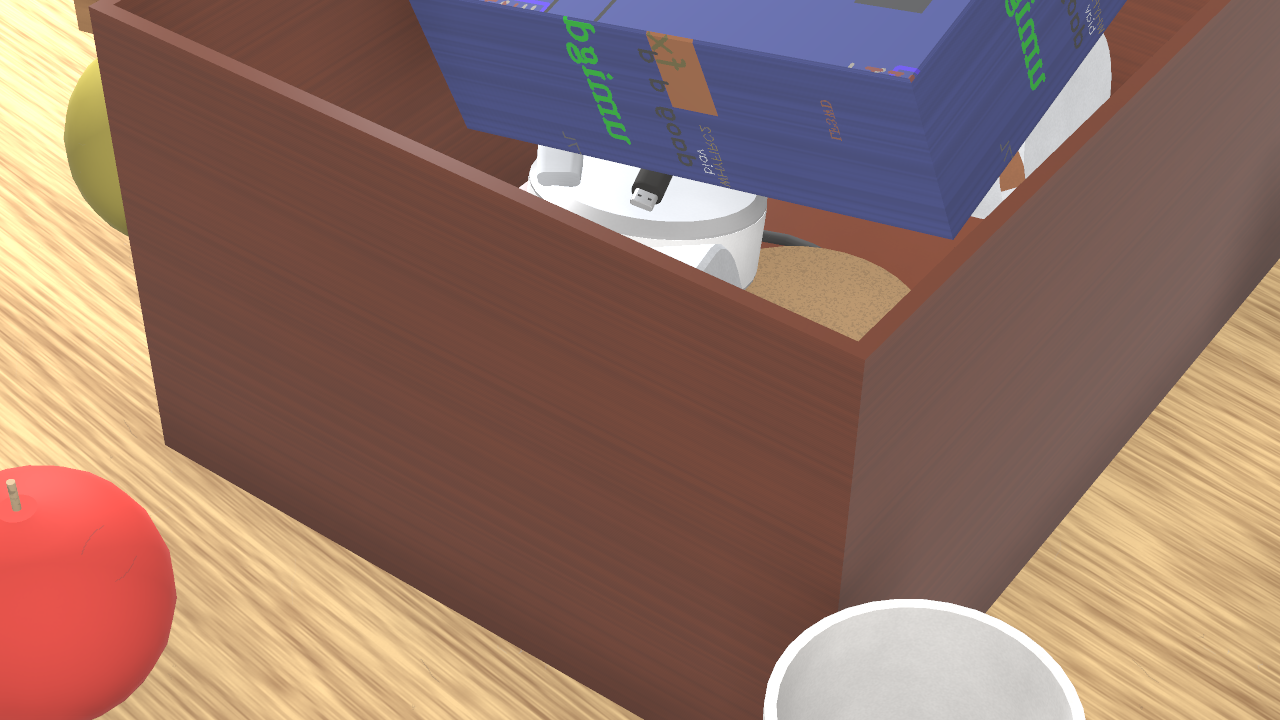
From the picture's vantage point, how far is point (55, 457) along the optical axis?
0.71 meters

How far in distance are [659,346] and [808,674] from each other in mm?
91

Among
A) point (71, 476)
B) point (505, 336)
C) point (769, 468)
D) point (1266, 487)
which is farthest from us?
point (1266, 487)

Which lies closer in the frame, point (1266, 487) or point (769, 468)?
point (769, 468)

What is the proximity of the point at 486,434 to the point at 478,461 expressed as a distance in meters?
0.01

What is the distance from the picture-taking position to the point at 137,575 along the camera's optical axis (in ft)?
1.97

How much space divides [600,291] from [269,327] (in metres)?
0.14

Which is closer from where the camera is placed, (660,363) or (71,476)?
(660,363)

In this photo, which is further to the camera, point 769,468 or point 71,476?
point 71,476

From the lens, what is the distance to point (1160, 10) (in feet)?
2.76

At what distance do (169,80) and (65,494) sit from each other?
0.396ft

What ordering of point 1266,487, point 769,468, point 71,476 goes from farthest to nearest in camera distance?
point 1266,487 → point 71,476 → point 769,468

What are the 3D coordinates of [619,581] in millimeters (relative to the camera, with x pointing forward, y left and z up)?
(603, 6, -62)

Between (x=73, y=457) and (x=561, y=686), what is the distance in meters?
0.19

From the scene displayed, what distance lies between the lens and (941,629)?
0.54 metres

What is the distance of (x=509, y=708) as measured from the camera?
0.64m

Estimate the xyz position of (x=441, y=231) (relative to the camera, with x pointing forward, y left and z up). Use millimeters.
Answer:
(567, 53, 34)

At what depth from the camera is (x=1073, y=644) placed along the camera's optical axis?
658 millimetres

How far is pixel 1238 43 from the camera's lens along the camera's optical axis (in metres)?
0.65

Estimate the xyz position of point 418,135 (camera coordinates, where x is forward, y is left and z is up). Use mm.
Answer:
(762, 79, 80)

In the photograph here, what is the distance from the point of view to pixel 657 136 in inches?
26.53

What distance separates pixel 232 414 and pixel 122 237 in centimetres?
15.5

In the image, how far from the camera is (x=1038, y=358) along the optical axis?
0.61 metres
